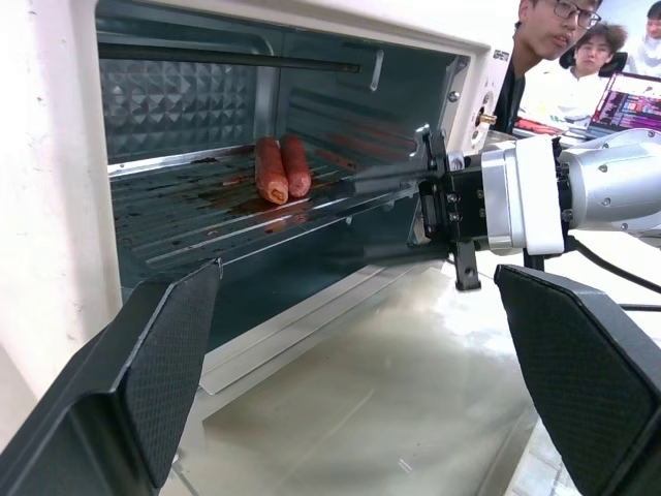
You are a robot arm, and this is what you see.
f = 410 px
The depth of the spot at pixel 554,21 exceeds that of the spot at pixel 127,450 by 88.4 centimetres.
The distance from the spot at pixel 349,165 to the silvery ribbed sausage tray near 259,213 is 12.7 centimetres.
Looking at the spot at pixel 349,165 and the silvery ribbed sausage tray near 259,213, what sits nearer the lens is the silvery ribbed sausage tray near 259,213.
The distance between the lens and the spot at pixel 627,335 is 6.6 centimetres.
